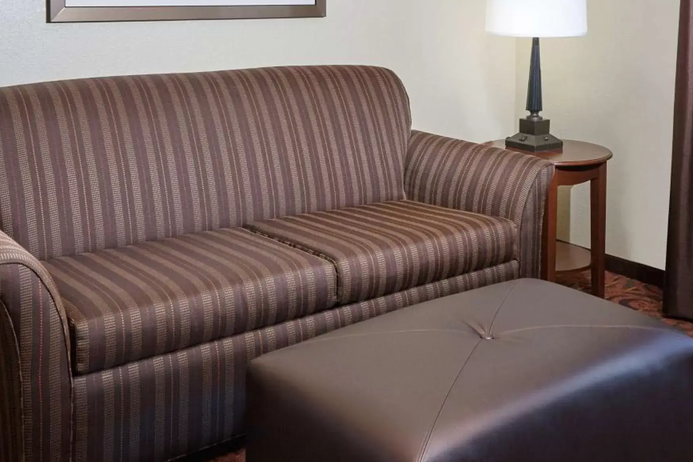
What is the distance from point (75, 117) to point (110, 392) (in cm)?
87

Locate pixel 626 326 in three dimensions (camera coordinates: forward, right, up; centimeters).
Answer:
(209, 60, -20)

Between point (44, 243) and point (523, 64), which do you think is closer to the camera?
point (44, 243)

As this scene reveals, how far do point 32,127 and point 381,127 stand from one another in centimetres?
117

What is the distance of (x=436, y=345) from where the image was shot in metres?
2.00

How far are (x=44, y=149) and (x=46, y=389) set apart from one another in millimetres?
795

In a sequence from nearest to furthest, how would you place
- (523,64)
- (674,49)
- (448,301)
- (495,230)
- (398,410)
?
(398,410) → (448,301) → (495,230) → (674,49) → (523,64)

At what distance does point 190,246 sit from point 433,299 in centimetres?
67

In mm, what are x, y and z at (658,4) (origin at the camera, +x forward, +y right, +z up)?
(3575, 1152, 835)

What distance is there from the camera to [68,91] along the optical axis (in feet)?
9.25

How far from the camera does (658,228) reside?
12.2ft

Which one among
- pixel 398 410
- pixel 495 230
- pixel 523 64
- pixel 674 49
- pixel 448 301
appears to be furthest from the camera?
pixel 523 64

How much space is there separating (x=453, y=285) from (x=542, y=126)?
95cm

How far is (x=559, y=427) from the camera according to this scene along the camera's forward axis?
1790 millimetres

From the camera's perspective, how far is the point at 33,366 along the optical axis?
211cm

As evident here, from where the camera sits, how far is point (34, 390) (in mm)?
2124

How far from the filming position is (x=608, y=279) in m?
3.89

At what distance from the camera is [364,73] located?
341 cm

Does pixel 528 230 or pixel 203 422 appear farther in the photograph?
pixel 528 230

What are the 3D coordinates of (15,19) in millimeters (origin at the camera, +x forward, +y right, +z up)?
(2954, -969, 623)

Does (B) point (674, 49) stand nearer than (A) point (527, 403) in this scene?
No

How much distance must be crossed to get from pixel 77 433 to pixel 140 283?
0.38 m

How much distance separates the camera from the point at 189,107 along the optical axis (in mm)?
2973
